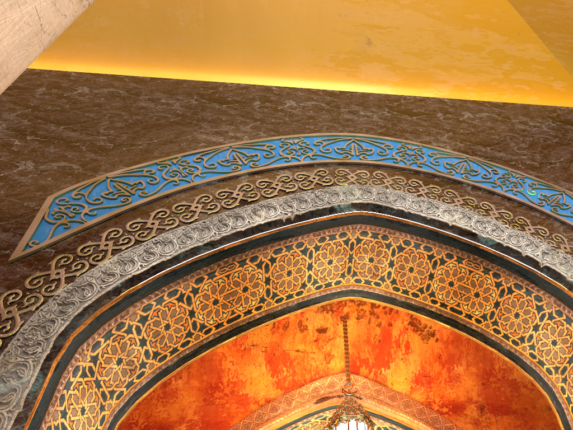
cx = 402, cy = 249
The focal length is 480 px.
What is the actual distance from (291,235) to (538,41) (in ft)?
13.4

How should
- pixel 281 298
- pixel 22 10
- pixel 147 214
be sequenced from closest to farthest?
pixel 22 10 → pixel 147 214 → pixel 281 298

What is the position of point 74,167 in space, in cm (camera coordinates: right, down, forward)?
(-271, -68, 393)

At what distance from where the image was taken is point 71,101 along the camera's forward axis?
15.2ft

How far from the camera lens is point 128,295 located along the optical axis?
3133 millimetres

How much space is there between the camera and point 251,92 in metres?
5.28

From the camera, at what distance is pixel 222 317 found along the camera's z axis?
399cm

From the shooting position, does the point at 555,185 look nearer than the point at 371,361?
Yes

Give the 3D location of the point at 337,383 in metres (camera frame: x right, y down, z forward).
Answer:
(-0.80, 1.75, 6.21)

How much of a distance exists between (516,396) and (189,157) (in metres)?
5.14

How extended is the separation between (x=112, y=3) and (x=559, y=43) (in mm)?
5068

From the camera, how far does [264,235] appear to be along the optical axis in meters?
3.71

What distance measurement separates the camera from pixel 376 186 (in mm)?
4335

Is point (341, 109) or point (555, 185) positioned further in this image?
point (341, 109)

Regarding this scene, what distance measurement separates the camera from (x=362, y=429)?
15.9ft

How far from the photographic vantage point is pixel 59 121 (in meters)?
4.36

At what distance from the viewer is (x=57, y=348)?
2.74 m

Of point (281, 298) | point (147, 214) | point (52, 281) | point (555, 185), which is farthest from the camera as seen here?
point (555, 185)

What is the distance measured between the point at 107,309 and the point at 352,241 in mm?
1937

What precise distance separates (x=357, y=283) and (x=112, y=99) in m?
3.09

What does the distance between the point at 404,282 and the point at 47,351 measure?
2764 millimetres

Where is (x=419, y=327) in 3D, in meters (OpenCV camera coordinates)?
(0.27, 1.07, 6.56)

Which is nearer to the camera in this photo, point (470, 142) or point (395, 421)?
point (470, 142)
